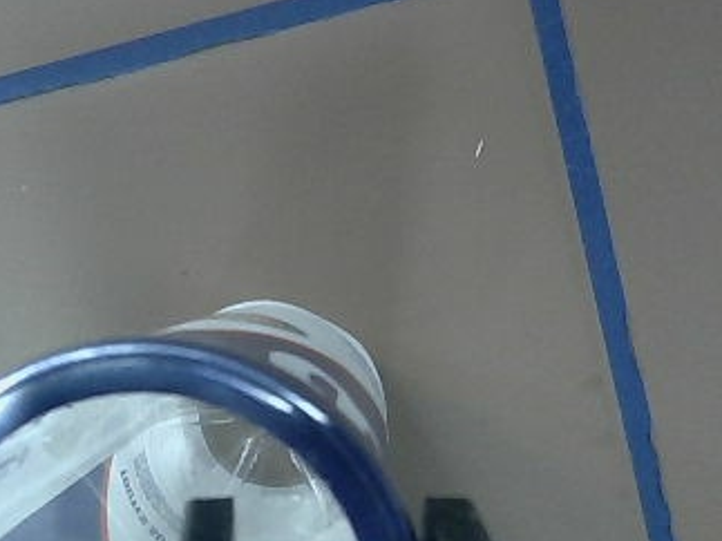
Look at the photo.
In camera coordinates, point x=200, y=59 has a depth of 0.345 meters.
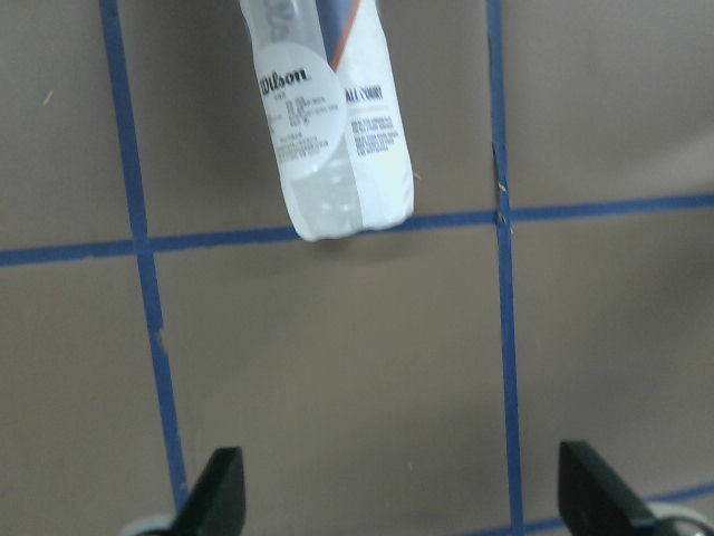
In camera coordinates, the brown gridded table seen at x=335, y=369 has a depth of 0.404 meters.
